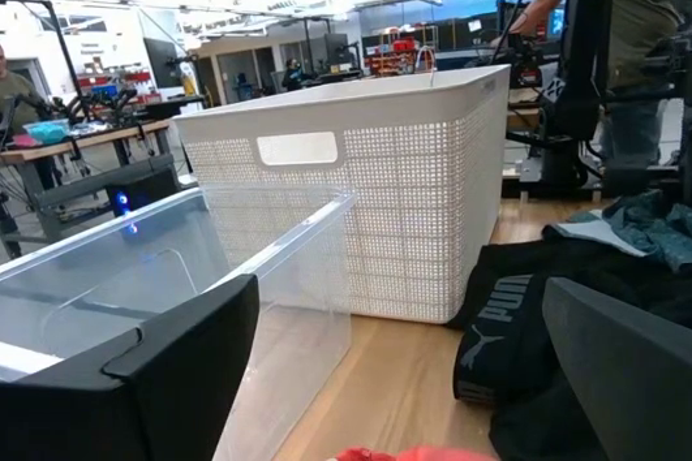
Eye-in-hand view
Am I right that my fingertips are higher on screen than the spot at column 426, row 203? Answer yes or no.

no

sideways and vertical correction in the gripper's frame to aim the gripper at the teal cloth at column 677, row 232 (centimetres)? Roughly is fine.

29 cm to the right; 9 cm down

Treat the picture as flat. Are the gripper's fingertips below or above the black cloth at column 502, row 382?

above

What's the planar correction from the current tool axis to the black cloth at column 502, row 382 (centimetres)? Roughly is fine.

8 cm to the right; 13 cm down

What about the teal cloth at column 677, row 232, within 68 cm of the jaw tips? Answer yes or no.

yes

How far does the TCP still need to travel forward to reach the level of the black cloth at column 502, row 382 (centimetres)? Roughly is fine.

roughly 12 cm

